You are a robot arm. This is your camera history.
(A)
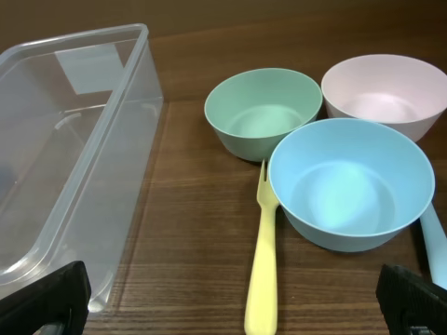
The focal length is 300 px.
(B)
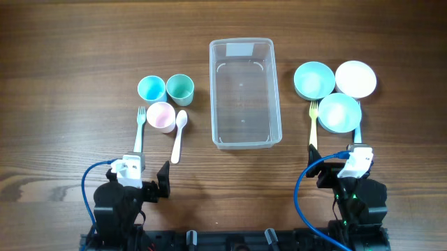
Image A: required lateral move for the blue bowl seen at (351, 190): right
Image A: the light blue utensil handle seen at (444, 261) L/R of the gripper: right
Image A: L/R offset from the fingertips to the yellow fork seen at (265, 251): 2 centimeters right
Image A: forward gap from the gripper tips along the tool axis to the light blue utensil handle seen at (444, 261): 9 centimeters
